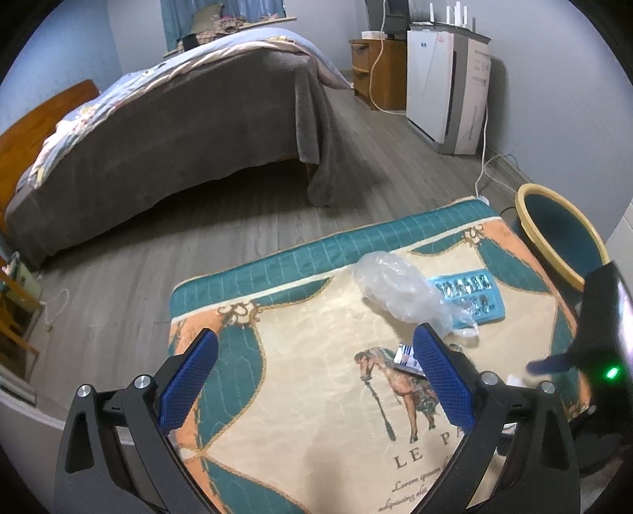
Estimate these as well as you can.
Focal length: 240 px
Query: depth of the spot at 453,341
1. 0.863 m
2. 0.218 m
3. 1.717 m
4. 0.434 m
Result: 2. 0.218 m
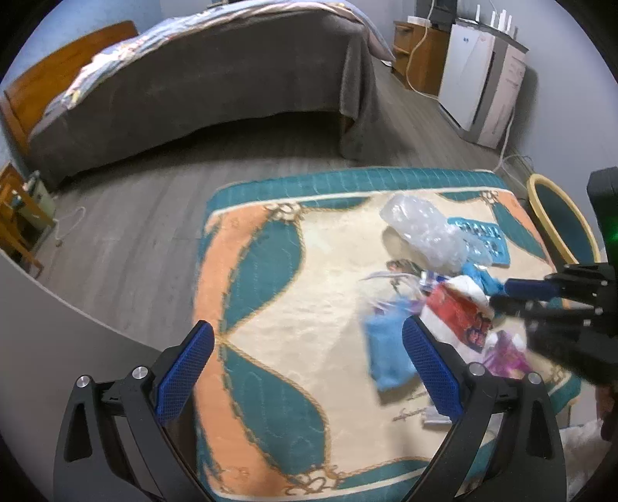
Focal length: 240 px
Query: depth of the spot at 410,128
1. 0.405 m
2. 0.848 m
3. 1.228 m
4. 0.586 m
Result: 2. 0.848 m
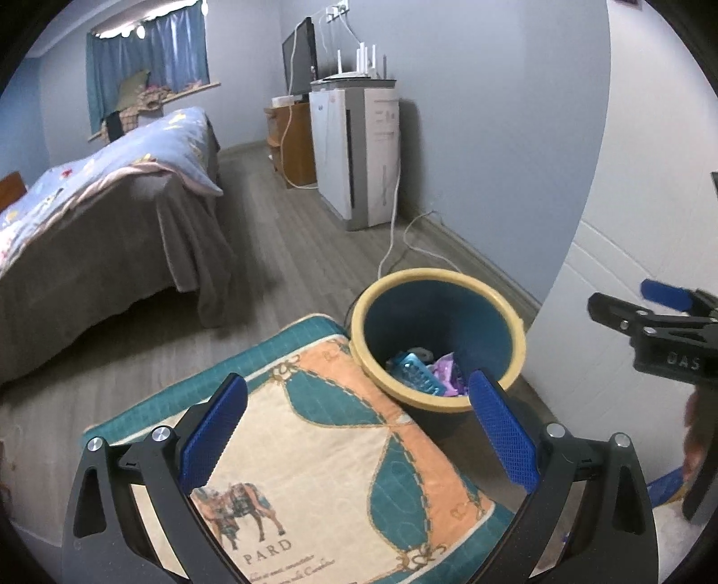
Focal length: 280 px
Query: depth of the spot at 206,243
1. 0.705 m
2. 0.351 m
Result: 1. 0.705 m
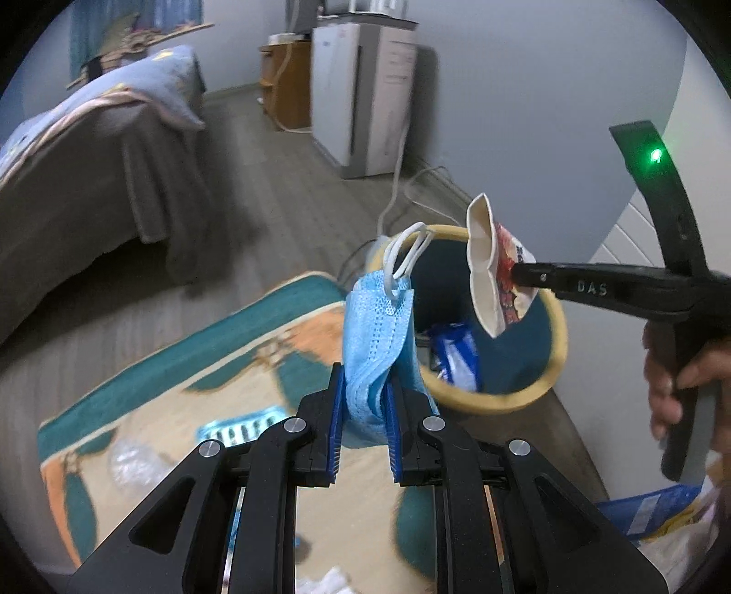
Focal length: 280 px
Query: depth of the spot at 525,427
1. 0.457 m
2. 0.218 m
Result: 1. 0.457 m
